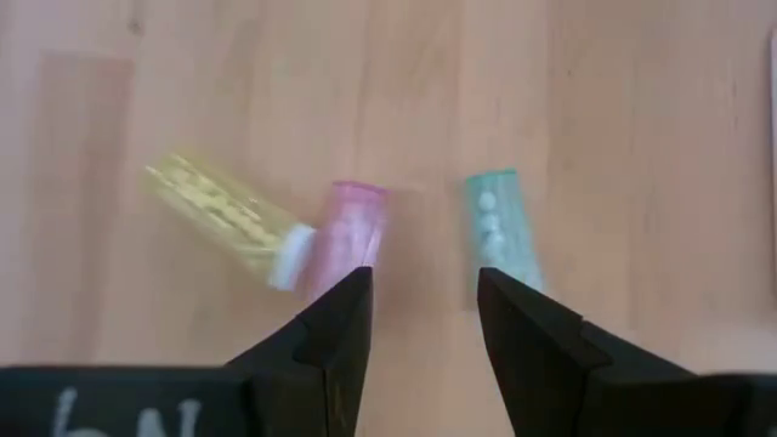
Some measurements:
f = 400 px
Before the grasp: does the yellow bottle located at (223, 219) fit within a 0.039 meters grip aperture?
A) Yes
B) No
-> A)
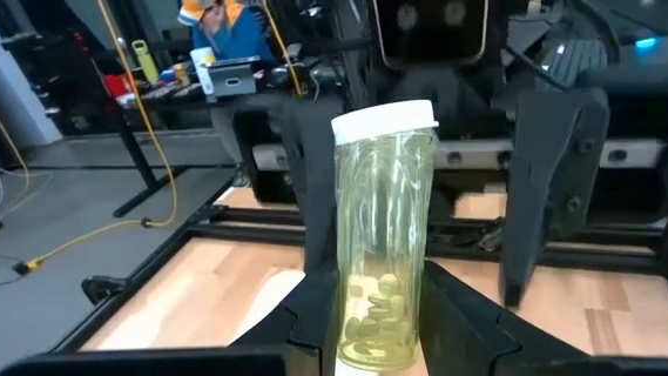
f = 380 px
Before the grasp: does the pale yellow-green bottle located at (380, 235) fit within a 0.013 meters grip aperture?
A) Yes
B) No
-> B)
